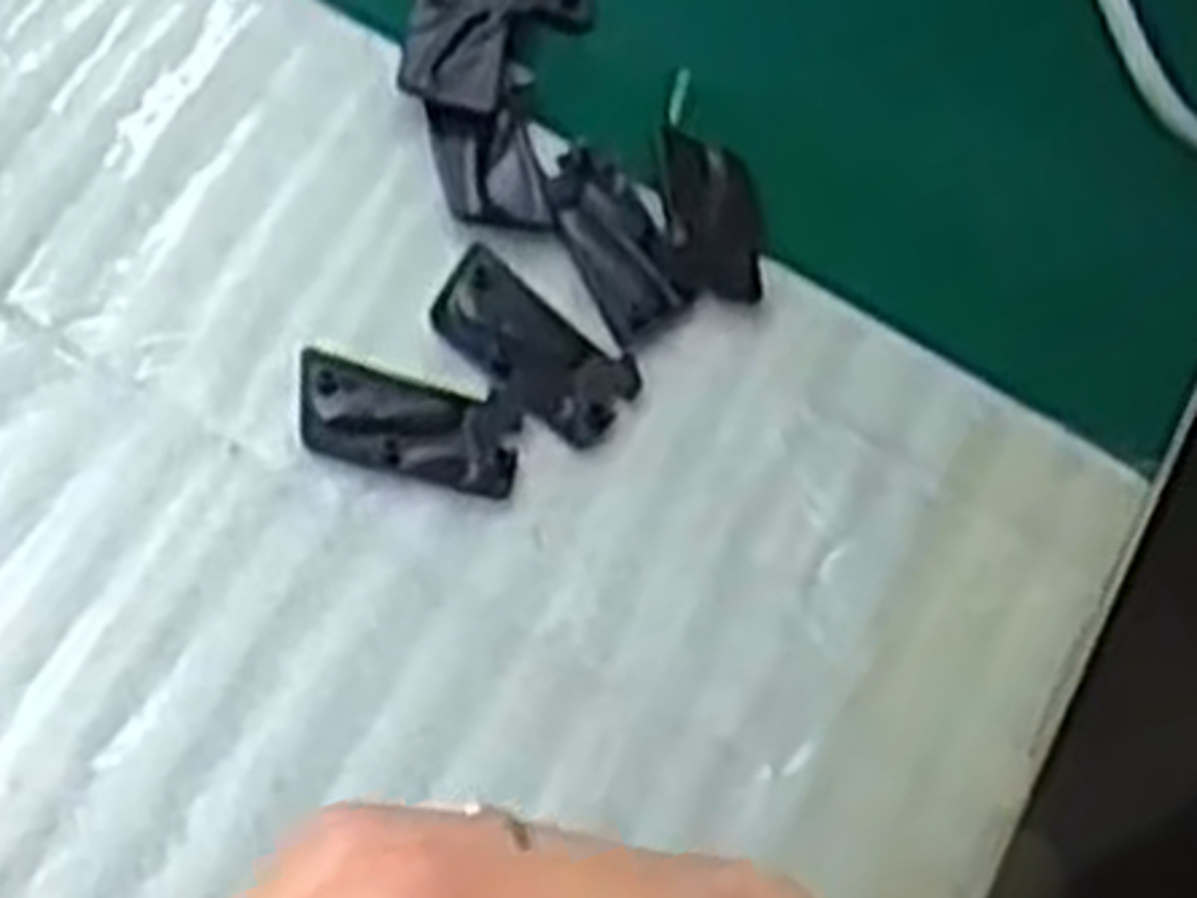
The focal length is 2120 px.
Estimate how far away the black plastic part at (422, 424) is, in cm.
31.2
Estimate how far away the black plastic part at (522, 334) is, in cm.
32.2
